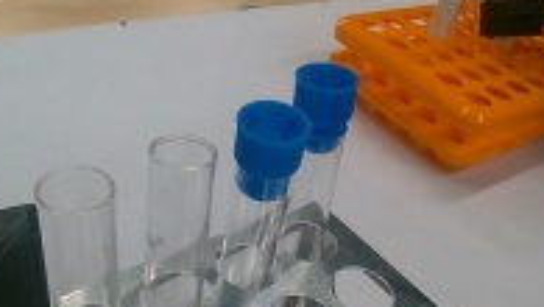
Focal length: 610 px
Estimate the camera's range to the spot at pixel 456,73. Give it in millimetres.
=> 376 millimetres
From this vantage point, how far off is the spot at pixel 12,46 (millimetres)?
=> 377 millimetres
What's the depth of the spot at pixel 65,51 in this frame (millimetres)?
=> 387 millimetres
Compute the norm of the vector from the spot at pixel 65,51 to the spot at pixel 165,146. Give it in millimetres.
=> 279 millimetres
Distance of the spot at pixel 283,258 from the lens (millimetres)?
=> 174 millimetres
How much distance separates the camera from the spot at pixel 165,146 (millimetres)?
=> 136 millimetres
